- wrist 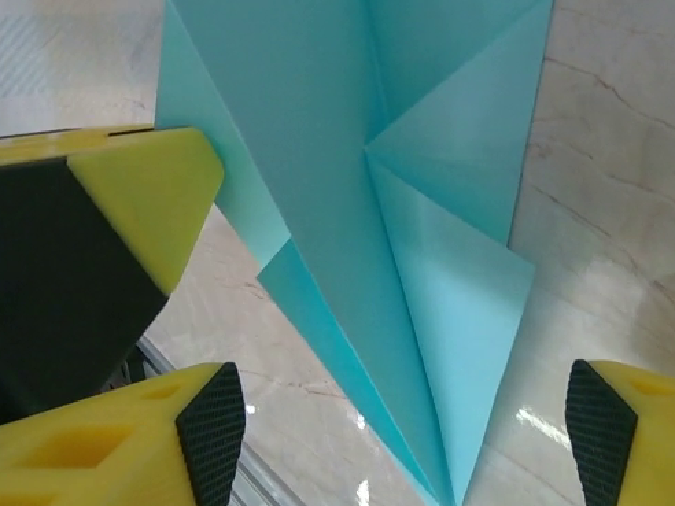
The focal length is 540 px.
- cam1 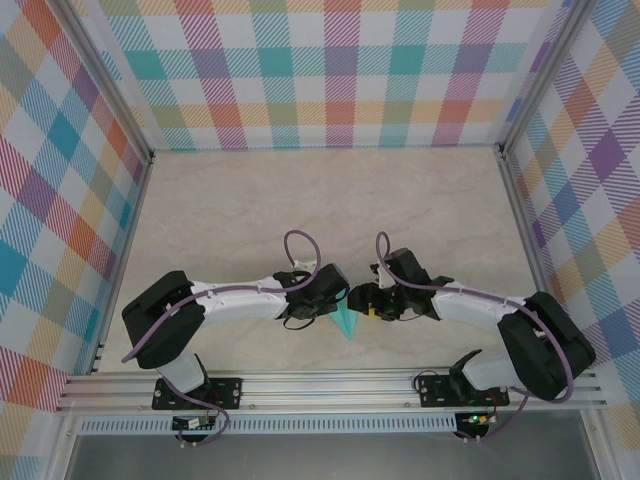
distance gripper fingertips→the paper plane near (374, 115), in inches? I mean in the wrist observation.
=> That's about 2.4 inches.
